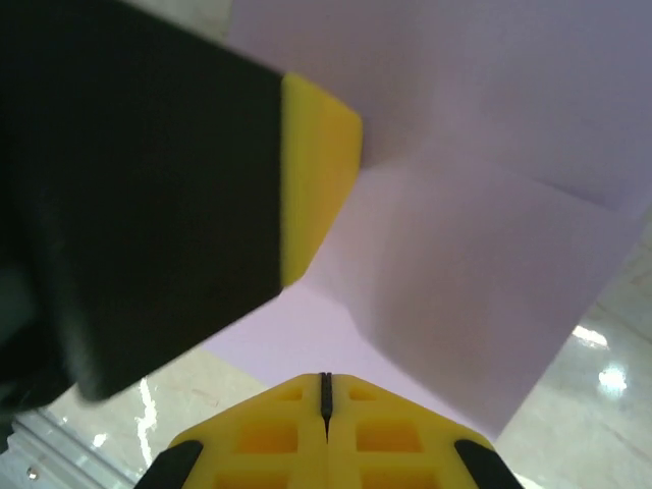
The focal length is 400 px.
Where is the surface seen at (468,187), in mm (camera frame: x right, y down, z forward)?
(33, -13, 89)

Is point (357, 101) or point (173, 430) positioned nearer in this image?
point (357, 101)

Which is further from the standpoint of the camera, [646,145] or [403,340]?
[403,340]

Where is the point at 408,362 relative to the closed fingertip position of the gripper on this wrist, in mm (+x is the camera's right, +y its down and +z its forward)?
(23, -2, 20)

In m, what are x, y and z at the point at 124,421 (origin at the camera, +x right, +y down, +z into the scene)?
(-0.100, 0.089, 0.202)

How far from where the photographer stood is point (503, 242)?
9.0cm

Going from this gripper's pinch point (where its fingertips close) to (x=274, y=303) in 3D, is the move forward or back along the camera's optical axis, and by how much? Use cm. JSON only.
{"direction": "forward", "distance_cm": 3.4}

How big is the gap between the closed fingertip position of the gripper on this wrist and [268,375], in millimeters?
53

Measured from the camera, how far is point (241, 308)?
0.07m

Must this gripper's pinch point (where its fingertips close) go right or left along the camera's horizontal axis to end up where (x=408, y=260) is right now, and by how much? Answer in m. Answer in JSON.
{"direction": "right", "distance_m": 0.021}

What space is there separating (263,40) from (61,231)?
0.242 feet

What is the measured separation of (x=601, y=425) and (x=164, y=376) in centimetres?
15.4

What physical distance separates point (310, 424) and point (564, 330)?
63 mm

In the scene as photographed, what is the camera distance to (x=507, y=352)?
0.10 m

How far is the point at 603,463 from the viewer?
0.320 feet

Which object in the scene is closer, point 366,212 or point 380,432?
point 380,432

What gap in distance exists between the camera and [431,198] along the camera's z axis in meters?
0.09

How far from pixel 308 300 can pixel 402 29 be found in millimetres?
75

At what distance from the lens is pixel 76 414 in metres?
0.22

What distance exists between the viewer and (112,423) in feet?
0.68

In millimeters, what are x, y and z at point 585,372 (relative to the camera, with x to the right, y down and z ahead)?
(61, 29, 92)

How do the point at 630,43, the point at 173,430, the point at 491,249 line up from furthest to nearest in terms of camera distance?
1. the point at 173,430
2. the point at 491,249
3. the point at 630,43

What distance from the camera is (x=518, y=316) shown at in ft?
0.31

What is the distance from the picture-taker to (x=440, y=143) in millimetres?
88

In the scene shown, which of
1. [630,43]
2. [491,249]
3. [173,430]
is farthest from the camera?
[173,430]

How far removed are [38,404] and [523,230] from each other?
0.10 metres

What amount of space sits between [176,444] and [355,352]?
0.217 ft
